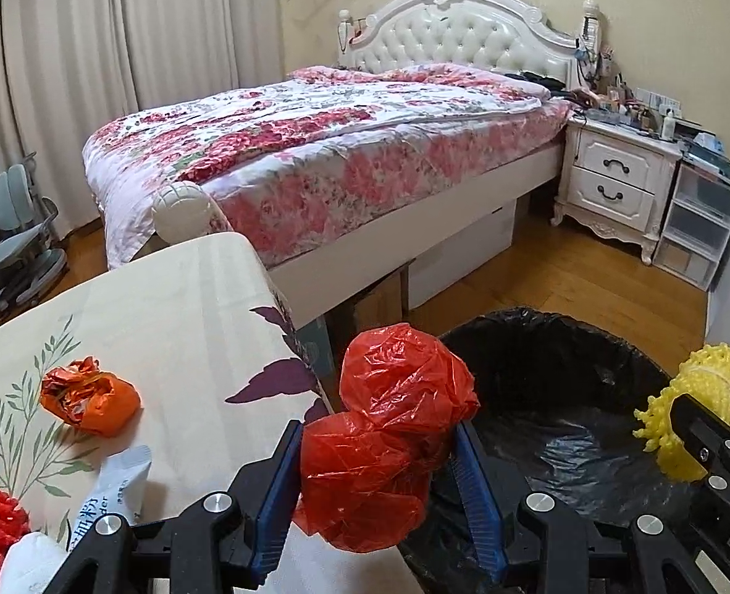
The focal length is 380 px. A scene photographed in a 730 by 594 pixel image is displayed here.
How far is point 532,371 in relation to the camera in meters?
0.34

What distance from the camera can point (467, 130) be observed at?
0.95 meters

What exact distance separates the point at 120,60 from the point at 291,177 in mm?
2455

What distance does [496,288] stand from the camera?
1.30 m

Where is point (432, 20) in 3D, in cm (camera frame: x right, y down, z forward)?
(39.2, -175.0, 190.1)

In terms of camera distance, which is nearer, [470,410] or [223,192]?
[470,410]

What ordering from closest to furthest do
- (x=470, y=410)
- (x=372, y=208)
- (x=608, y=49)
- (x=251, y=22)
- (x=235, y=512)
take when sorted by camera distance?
(x=235, y=512) < (x=470, y=410) < (x=372, y=208) < (x=608, y=49) < (x=251, y=22)

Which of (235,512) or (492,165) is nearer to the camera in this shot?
(235,512)

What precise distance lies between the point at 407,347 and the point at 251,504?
0.07m

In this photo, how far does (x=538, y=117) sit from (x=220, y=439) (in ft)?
4.80

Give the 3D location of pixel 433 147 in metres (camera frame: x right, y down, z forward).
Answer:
(0.165, -0.374, 0.888)

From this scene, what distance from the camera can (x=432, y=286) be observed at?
1241 millimetres

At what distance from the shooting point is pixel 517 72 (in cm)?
171.2

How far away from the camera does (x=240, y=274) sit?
29.4 cm

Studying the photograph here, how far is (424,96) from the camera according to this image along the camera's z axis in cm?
109.8

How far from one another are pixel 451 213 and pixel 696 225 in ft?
3.87

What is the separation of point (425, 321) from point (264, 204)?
70.7 cm

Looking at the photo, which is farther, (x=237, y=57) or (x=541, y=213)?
(x=237, y=57)

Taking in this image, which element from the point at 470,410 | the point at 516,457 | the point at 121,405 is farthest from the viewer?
the point at 516,457

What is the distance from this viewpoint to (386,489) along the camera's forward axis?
0.315ft

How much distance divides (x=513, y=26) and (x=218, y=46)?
2098 mm

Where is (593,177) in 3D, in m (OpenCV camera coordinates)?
(0.995, -0.558, 1.415)

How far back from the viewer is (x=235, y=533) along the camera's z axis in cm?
6.4
